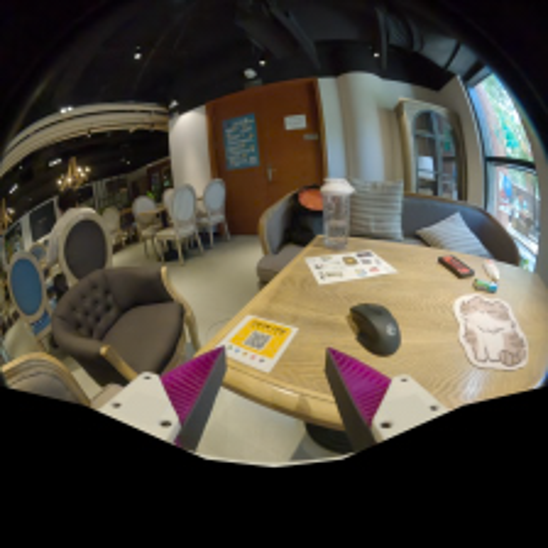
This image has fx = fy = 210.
the grey armchair at pixel <113, 319> range from camera: 0.80 metres
the yellow QR card at pixel <260, 346> range from camera: 0.31 metres
the dark grey computer mouse at pixel <375, 326> range from camera: 0.28 metres
the spot at <223, 187> range from camera: 3.10 metres
